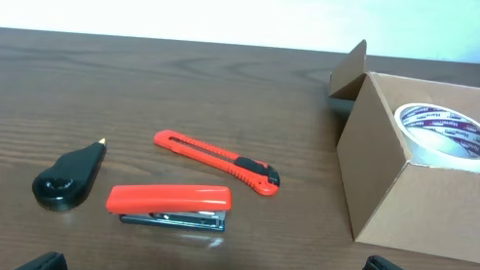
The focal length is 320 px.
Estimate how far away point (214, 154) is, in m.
0.339
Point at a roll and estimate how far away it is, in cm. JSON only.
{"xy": [451, 143], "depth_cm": 28.6}
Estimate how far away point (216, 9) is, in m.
0.553
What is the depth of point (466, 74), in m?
0.567
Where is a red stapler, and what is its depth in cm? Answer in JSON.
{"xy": [176, 205], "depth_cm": 25.5}
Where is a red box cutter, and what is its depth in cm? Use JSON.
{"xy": [252, 171], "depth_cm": 32.0}
